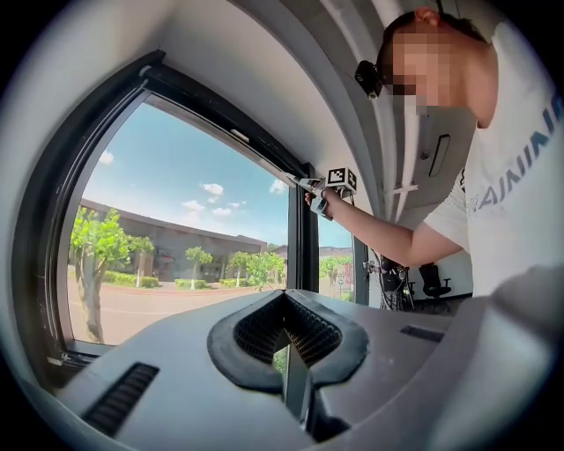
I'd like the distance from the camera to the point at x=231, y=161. Its depth is about 48.1 centimeters.
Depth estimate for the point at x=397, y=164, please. Estimated at 101.4 centimeters.
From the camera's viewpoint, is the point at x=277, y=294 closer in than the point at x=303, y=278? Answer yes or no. Yes
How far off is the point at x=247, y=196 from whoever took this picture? Maybe 52.5 centimeters.
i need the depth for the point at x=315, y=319 That's 6.8 centimeters.
